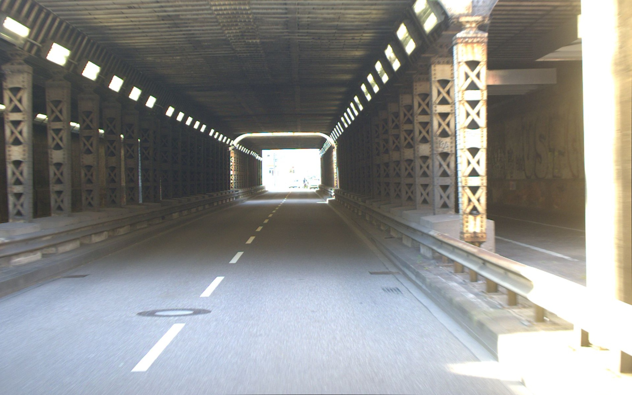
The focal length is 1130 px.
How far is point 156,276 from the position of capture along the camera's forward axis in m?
19.1

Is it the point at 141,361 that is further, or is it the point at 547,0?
the point at 547,0

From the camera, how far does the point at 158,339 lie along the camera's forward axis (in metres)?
11.2

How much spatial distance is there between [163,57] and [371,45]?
5463 millimetres

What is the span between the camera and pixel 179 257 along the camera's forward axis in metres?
23.5

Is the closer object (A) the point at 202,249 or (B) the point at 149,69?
(A) the point at 202,249

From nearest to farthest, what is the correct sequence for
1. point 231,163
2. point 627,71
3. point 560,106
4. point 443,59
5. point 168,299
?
point 627,71 → point 168,299 → point 443,59 → point 560,106 → point 231,163

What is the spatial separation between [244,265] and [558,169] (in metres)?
21.5

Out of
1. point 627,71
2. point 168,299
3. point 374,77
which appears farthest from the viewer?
point 374,77

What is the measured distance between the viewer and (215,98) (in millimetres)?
44212

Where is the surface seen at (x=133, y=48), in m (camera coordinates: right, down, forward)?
(-4.30, -3.44, 26.92)

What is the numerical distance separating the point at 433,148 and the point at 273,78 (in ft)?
42.7

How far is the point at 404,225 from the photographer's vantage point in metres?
25.4

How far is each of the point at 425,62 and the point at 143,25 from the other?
238 inches

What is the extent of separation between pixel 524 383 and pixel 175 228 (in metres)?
26.7

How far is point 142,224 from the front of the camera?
3052cm

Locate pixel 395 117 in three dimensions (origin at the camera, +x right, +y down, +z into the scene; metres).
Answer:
(2.49, -2.31, 34.35)

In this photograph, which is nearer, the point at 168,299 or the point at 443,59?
the point at 168,299

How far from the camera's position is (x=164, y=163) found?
38.1 meters

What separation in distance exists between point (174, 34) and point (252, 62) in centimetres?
648

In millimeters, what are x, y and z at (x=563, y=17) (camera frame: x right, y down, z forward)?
(4977, -3491, 22477)

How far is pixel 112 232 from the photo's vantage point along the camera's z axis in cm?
2570

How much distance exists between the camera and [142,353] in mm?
10296
